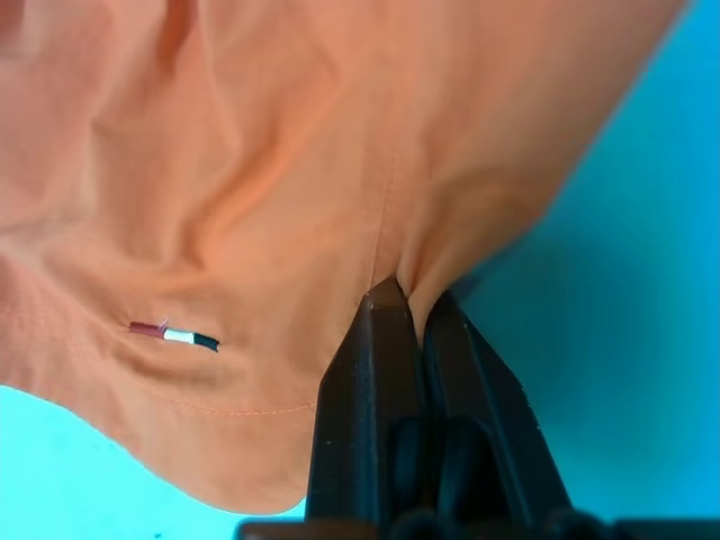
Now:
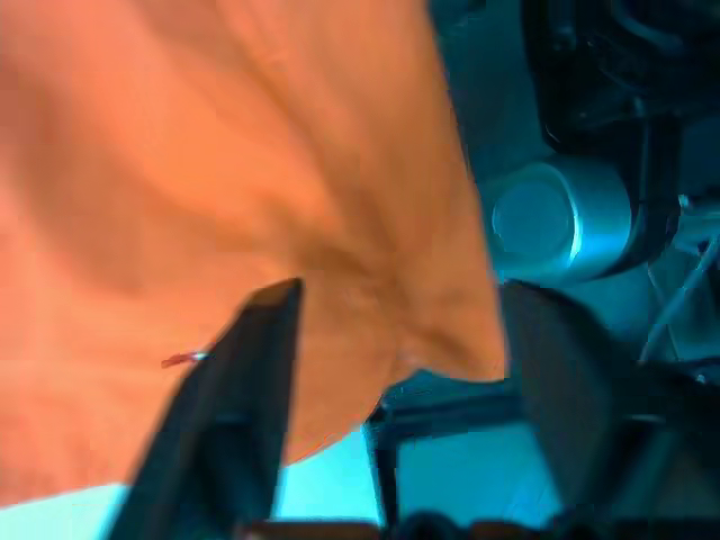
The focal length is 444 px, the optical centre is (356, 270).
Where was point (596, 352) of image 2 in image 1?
on the gripper
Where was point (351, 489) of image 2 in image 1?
out of view
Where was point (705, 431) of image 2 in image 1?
on the gripper
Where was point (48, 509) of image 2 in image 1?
out of view
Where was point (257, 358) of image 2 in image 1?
on the gripper
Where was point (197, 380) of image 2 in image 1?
on the gripper
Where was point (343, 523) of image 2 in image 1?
on the gripper
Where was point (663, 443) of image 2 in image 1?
on the gripper
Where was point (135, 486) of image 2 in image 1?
on the gripper
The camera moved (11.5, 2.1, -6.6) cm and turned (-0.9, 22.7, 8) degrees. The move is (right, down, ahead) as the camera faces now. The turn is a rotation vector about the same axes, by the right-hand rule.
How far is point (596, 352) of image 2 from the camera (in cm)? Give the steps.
Same point in image 1: it moves with the camera, so can't triangulate
Depth ≈ 7.3 cm
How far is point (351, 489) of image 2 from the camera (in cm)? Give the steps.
Same point in image 1: out of view, so can't triangulate
Depth ≈ 15.0 cm
